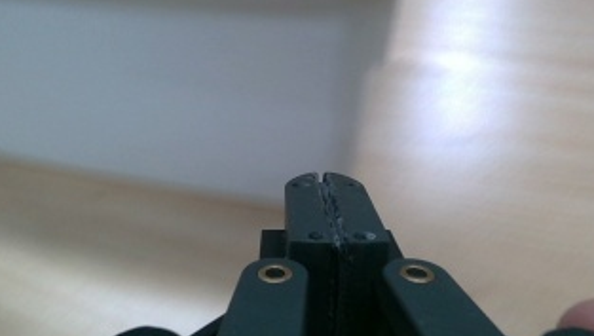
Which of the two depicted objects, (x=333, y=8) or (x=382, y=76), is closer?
(x=333, y=8)

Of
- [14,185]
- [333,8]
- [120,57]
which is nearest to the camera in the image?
[333,8]

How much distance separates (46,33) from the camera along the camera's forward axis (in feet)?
0.53

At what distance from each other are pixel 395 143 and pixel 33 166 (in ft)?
0.68

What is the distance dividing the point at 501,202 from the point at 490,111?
0.07 meters

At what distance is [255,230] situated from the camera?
19.4 cm

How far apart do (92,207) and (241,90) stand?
109mm

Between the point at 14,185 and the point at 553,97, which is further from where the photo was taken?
the point at 553,97

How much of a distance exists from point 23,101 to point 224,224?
113mm

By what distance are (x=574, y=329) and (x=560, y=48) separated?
299mm

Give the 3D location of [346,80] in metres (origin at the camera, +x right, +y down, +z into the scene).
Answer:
(0.017, -0.030, 0.146)

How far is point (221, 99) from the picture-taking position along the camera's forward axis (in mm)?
164

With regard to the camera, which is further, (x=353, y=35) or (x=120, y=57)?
(x=120, y=57)

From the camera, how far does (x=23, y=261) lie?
0.610 ft

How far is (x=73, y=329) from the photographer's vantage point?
16.3 cm

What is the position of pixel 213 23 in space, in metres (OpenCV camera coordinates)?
(-0.028, -0.048, 0.139)

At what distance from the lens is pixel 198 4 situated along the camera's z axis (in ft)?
0.45

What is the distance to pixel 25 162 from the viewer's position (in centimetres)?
23.3

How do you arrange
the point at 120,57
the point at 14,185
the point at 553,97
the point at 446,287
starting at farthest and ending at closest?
the point at 553,97, the point at 14,185, the point at 120,57, the point at 446,287

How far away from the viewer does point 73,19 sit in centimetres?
15.3

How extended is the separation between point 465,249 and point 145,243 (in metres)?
0.15

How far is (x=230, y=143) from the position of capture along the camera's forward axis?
0.594ft

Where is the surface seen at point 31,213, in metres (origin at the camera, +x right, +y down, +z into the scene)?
(-0.136, 0.023, 0.206)
